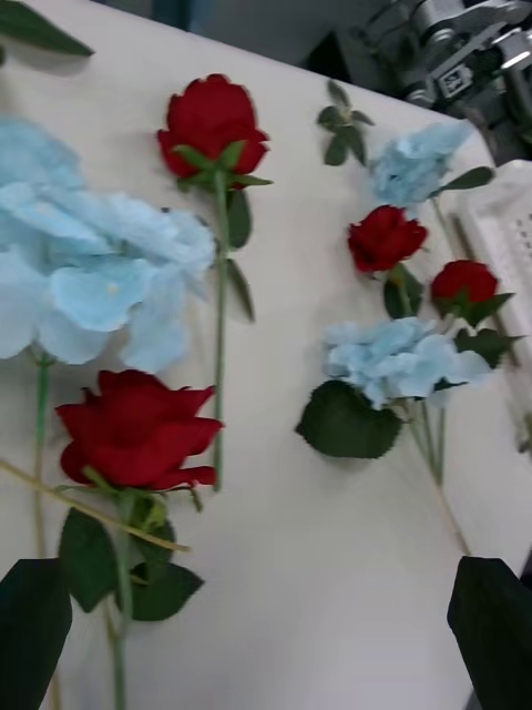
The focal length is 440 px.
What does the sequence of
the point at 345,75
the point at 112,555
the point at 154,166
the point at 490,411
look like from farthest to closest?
the point at 345,75, the point at 490,411, the point at 154,166, the point at 112,555

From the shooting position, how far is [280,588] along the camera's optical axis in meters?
0.324

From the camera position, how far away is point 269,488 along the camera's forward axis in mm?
342

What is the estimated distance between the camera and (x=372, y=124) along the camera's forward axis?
62.8 cm

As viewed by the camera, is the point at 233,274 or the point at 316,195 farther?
the point at 316,195

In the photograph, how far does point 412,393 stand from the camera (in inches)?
14.14

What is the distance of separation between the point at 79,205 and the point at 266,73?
0.406m

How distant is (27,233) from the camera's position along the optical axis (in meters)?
0.205

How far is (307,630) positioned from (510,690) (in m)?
0.287

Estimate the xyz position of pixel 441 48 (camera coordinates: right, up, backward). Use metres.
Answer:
(0.766, 1.323, -1.849)

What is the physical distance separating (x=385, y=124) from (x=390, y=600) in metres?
0.665

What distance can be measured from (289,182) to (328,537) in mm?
361

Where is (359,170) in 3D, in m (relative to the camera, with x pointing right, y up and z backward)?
(0.130, 0.252, -0.588)

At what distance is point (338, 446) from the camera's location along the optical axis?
380mm

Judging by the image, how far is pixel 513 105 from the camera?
3.197 m

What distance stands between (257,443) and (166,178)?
0.232 m

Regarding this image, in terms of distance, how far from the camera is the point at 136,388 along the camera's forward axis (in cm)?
24.1

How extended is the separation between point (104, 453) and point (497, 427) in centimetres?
61.2

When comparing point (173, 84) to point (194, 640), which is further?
point (173, 84)

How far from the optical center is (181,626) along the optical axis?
0.269 meters

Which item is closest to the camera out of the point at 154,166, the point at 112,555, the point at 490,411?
the point at 112,555

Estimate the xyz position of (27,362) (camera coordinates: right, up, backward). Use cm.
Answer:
(-13.9, -0.4, -25.4)

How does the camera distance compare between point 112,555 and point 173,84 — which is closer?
point 112,555
